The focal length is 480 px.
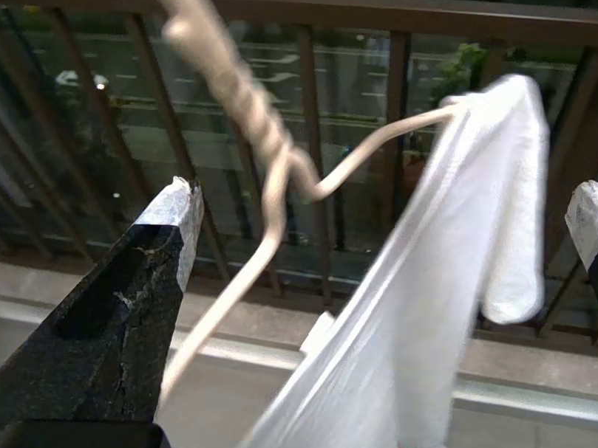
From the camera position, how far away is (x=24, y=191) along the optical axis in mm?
1234

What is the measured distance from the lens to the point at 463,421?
125.5 centimetres

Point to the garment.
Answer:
(421,299)

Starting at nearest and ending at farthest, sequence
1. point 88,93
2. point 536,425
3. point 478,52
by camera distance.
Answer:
point 478,52
point 88,93
point 536,425

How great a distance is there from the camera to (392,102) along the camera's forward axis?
720 mm

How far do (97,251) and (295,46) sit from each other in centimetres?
90.5

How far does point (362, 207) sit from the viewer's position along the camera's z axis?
3.113 ft

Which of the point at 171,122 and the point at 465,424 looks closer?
the point at 171,122

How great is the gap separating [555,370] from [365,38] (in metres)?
0.87

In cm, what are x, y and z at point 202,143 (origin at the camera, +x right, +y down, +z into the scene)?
(-18.0, -15.3, 92.0)

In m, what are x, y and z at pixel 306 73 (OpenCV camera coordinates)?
(0.012, -0.230, 0.724)

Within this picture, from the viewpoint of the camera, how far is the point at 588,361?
1.04 metres

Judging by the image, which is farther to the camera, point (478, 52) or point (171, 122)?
point (171, 122)

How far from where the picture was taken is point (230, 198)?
104.1 centimetres

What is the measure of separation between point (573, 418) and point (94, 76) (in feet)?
4.42

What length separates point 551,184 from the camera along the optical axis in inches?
29.29

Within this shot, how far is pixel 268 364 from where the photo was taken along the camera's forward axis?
1.41 metres

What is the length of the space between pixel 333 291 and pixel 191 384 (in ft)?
1.87
